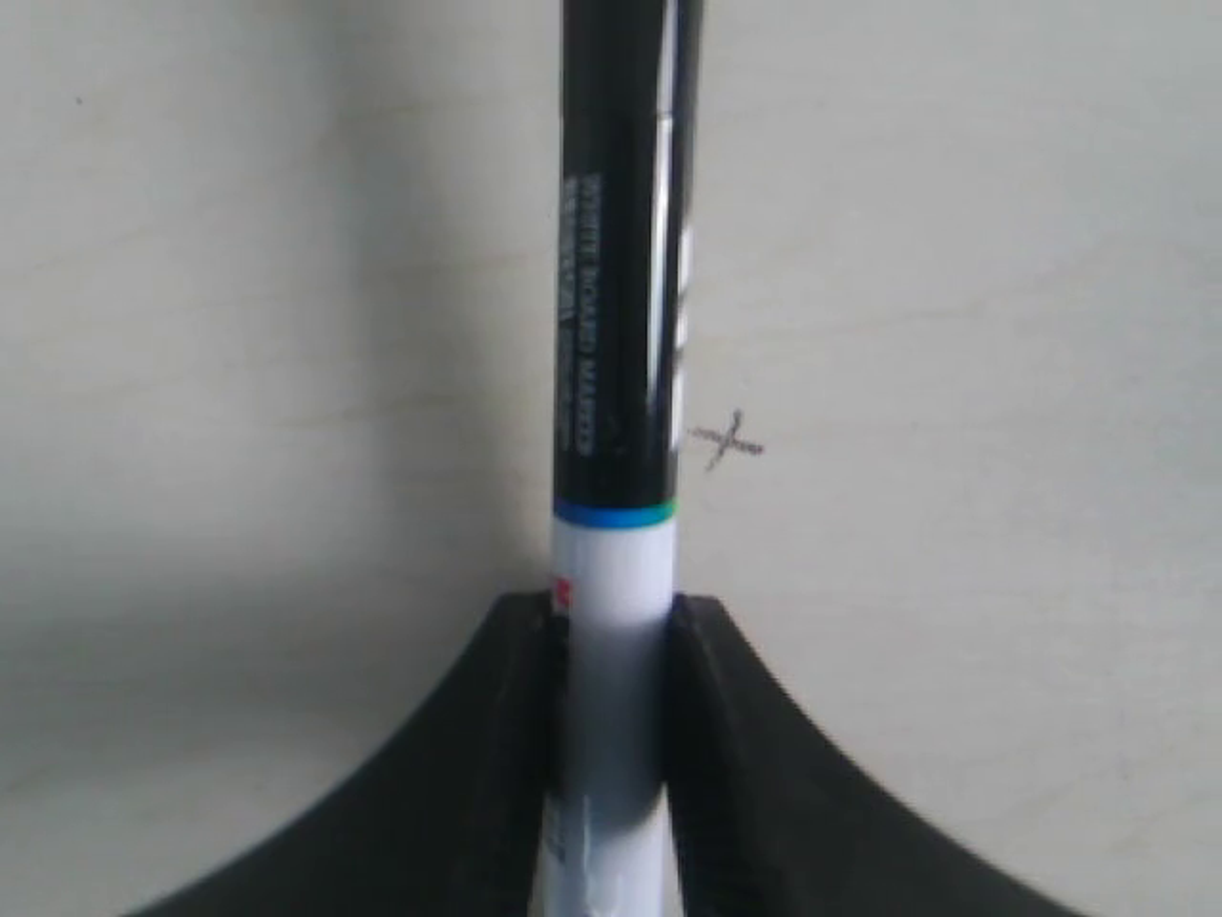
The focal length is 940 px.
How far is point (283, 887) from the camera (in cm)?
6.0
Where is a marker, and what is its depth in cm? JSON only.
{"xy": [631, 48], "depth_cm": 9.0}
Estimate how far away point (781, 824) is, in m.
0.070
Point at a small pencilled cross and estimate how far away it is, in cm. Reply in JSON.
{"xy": [728, 440], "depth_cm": 12.6}
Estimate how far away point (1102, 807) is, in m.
0.135
